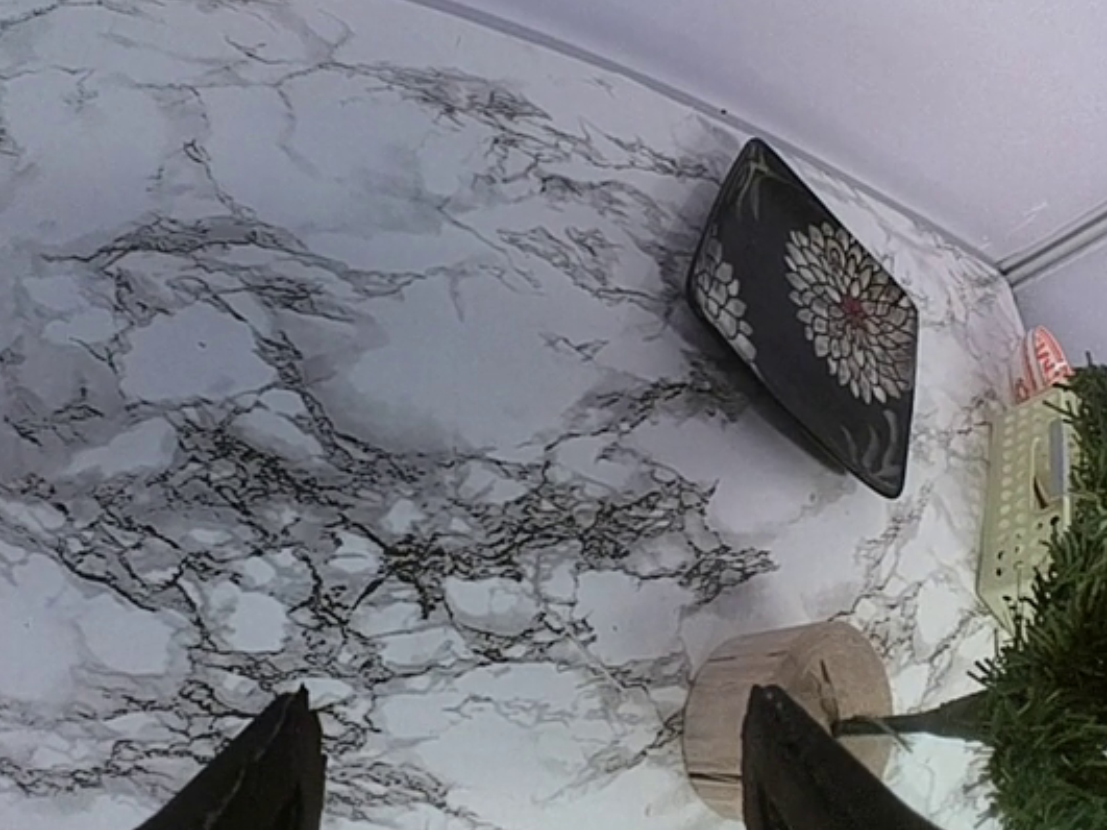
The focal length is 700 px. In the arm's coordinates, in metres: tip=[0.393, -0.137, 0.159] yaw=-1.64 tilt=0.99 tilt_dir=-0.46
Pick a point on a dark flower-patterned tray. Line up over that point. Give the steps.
Dark flower-patterned tray: at (786, 286)
Where the gripper would land: (308, 696)
Gap right in the picture ≈ 0.272 m
Gap up in the picture ≈ 0.236 m
Picture right, in the arm's axes = (cos(yaw), sin(yaw)) = (cos(-1.64), sin(-1.64)) = (-0.069, -0.998)
Picture up, in the arm's axes = (-sin(yaw), cos(yaw)) = (0.998, -0.069)
Move = gap right × picture right + gap up × picture up = 0.272 × (-0.069, -0.998) + 0.236 × (0.998, -0.069) = (0.217, -0.288) m
New position = tip + move = (0.393, -0.137) + (0.217, -0.288) = (0.610, -0.425) m
Distance to move = √(0.217² + (-0.288)²) = 0.361 m
Lined up before the move (within 0.02 m)? 0.361 ≥ 0.02, so no
